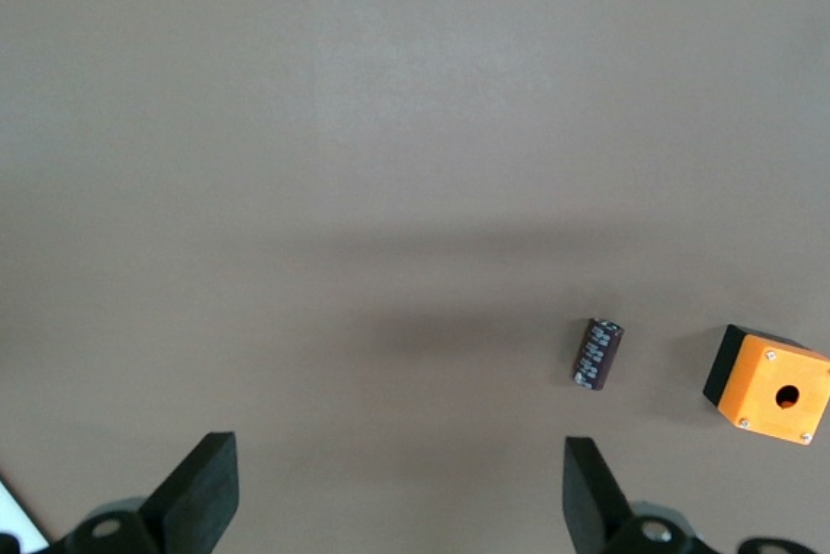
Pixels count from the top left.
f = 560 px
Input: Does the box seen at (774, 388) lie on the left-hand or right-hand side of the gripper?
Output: Right, judging by the image.
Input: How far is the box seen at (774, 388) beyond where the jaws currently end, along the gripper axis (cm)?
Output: About 30.4 centimetres, forward only.
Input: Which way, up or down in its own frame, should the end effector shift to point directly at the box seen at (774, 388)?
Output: Go down.
